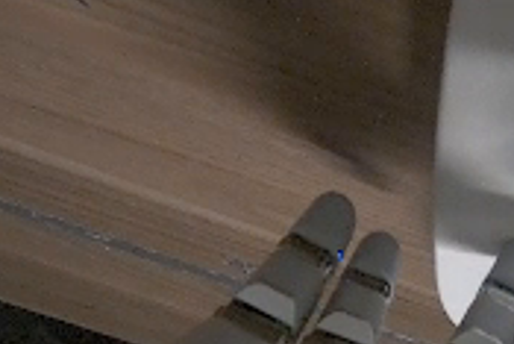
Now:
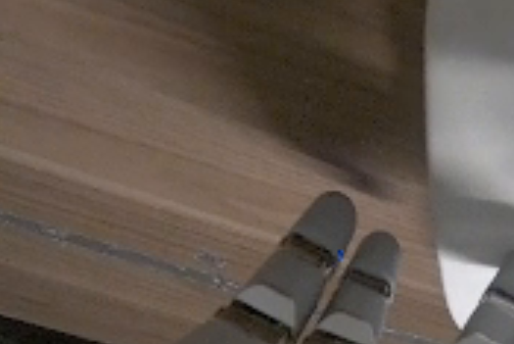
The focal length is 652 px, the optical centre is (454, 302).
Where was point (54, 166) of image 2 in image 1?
[97, 172]
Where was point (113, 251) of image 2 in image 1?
[149, 254]
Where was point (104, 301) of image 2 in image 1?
[141, 303]
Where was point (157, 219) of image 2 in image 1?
[188, 223]
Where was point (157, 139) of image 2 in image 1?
[187, 148]
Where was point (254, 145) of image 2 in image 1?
[272, 154]
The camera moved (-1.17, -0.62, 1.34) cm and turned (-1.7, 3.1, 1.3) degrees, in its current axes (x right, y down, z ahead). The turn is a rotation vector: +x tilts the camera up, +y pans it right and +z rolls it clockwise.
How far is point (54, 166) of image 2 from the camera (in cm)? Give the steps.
In image 1: (97, 172)
Lens distortion: small, but non-square pixels can throw off triangulation
Depth ≈ 24.1 cm
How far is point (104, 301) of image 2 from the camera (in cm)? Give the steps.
In image 1: (141, 303)
Lens distortion: small
Corrected for the turn = (141, 303) rotated by (1.7, -3.1, -1.3) degrees = (96, 291)
Parallax in y = 291 − 301 = -10 px
Pixels from centre = 291 − 302 = -11 px
Depth = (focal length × move down − pixels from centre × move ahead) ÷ parallax = (652 × (-0.62) − (-11) × 1.34) ÷ (-10) = (-404.24 − (-14.74)) ÷ (-10) = -389.5 ÷ (-10) = 39.0 cm
